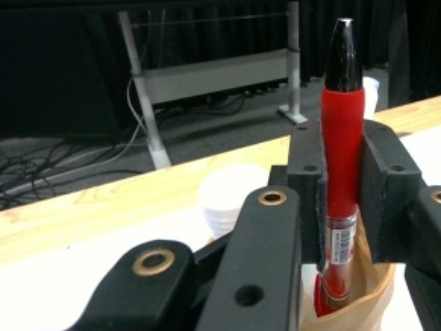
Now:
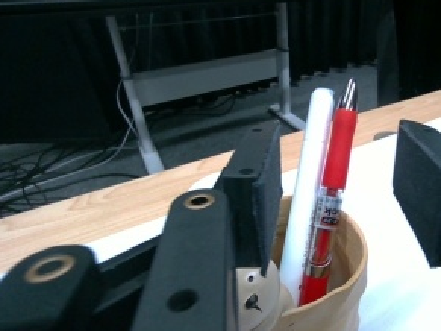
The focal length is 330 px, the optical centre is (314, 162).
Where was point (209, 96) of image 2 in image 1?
[219, 95]
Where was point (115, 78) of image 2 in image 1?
[126, 75]
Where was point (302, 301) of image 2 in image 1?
[320, 312]
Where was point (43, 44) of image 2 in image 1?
[56, 40]
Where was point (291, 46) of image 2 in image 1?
[302, 47]
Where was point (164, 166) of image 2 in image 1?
[172, 163]
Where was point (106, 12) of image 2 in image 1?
[119, 8]
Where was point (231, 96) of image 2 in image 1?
[240, 96]
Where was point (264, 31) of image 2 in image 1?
[275, 31]
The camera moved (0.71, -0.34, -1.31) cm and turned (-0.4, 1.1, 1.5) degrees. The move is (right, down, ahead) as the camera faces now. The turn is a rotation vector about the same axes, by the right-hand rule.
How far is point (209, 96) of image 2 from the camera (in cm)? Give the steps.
In image 1: (219, 95)
Lens distortion: small
Without the rotation = (219, 95) rotated by (0.4, -1.1, -1.5) degrees = (210, 95)
Shift in x = 210 - 209 = 1 px, too small to triangulate
Depth by eye: about 205.0 cm
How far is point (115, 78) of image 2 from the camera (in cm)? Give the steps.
In image 1: (126, 75)
Lens distortion: small
Without the rotation = (126, 75) rotated by (0.4, -1.1, -1.5) degrees = (115, 77)
Shift in y = 77 - 78 = -1 px, too small to triangulate
Depth by eye: about 152.4 cm
